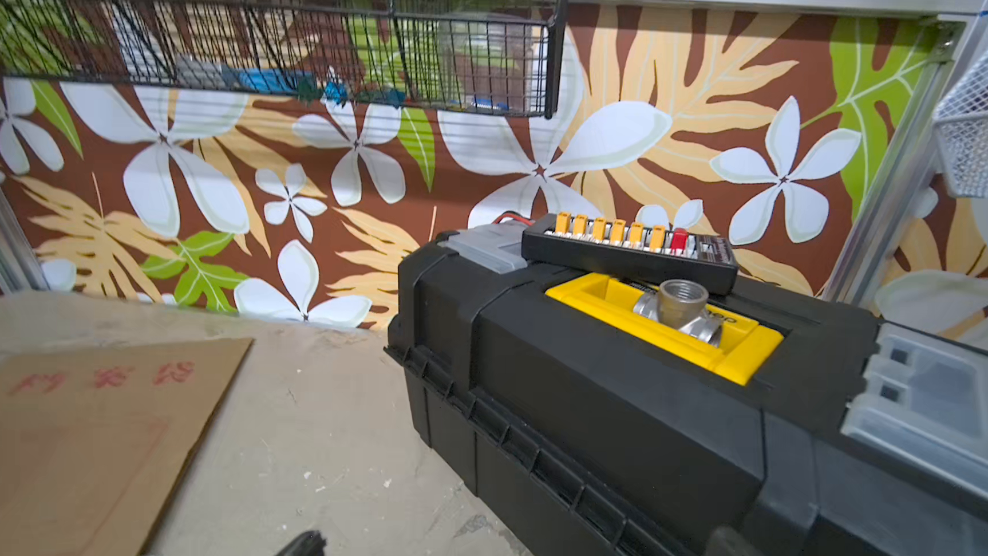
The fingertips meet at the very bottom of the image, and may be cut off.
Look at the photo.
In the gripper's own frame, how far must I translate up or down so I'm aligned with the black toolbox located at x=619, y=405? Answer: 23 mm down
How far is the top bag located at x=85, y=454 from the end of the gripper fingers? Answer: about 448 mm
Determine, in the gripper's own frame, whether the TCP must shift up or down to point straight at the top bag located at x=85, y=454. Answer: down
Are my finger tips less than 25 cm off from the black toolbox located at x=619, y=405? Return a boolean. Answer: true
